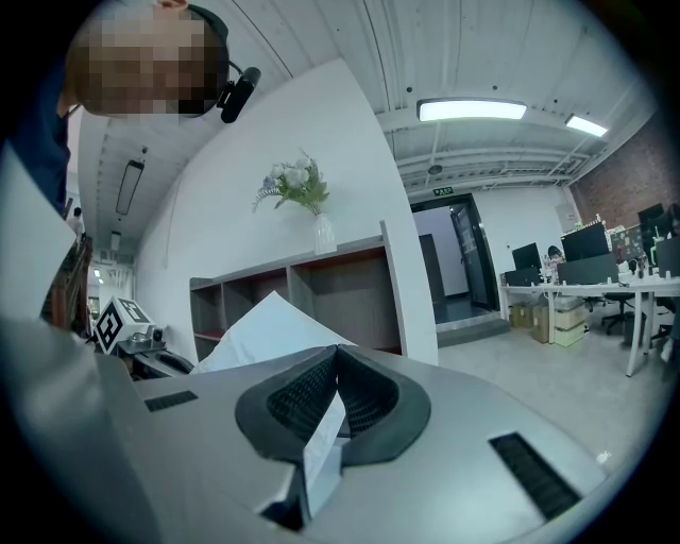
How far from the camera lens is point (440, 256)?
317.0 cm

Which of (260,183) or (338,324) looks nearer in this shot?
(338,324)

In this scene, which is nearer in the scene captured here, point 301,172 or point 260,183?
point 301,172

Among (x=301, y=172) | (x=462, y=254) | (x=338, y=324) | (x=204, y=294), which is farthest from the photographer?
(x=462, y=254)

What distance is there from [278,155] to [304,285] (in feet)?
2.172

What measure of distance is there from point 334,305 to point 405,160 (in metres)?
2.312

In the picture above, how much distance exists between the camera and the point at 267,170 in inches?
26.22

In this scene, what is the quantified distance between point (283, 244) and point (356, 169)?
0.384 m

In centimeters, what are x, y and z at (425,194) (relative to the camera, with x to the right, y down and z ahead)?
(155.9, -137.3, 257.6)

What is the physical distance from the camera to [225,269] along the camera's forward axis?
2.234ft

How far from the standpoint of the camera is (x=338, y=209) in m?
0.515

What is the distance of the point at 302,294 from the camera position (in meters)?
0.436

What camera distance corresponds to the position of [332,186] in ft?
1.754

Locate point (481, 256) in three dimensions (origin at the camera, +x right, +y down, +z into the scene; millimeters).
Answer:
(2597, -243, 2372)

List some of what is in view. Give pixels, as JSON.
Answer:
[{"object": "sheet", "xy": [271, 329]}]

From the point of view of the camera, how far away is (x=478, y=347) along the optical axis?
182.9cm

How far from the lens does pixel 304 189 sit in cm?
41.0

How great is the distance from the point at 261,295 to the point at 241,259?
0.667ft
